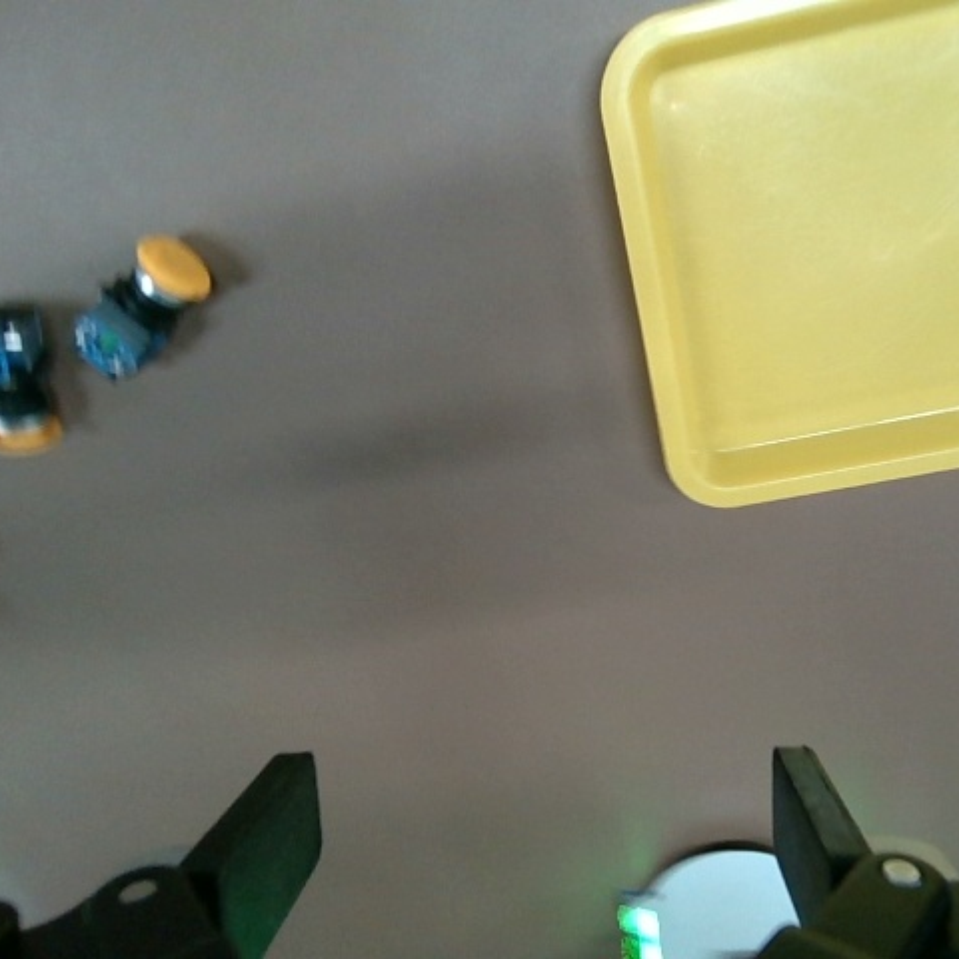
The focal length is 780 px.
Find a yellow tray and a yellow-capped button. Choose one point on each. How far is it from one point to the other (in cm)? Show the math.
Yellow tray: at (928, 228), depth ≈ 41.7 cm
Yellow-capped button: at (168, 260), depth ≈ 40.6 cm
Difference across the image ≈ 40.7 cm
Depth difference = 41.7 - 40.6 = 1.1 cm
Distance = √(difference across the image² + depth difference²) = √(40.7² + 1.1²) = 40.7 cm
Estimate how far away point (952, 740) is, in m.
0.592
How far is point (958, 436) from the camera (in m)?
0.454
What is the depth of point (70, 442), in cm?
48.1
